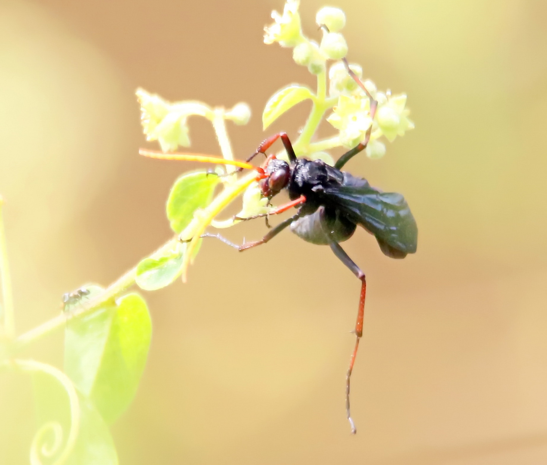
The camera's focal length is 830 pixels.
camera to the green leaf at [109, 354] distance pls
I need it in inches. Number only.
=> 3.8
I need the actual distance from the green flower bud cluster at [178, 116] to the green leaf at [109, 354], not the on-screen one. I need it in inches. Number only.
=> 1.1
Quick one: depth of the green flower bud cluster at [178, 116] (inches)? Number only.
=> 3.5
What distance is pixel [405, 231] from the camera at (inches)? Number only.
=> 4.3
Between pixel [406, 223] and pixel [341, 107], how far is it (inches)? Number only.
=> 1.0
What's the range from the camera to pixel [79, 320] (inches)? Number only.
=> 3.6
